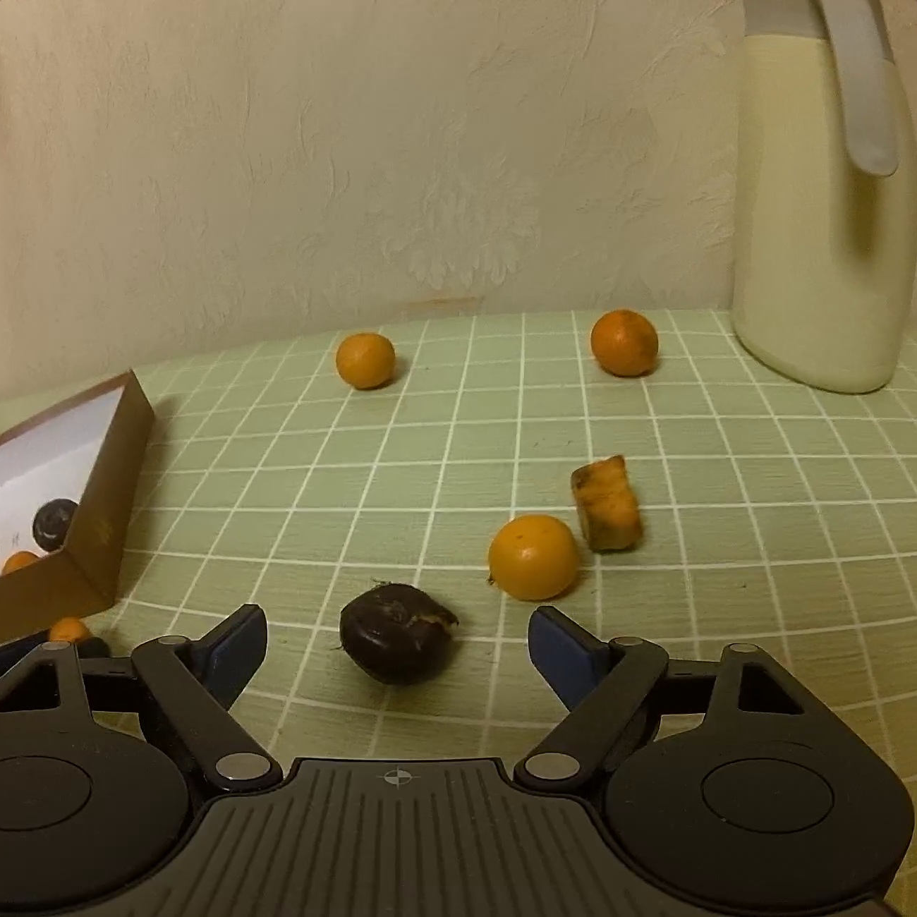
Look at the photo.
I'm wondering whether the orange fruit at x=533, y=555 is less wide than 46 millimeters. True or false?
true
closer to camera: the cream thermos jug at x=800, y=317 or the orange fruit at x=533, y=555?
the orange fruit
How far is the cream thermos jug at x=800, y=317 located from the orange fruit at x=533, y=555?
231 millimeters
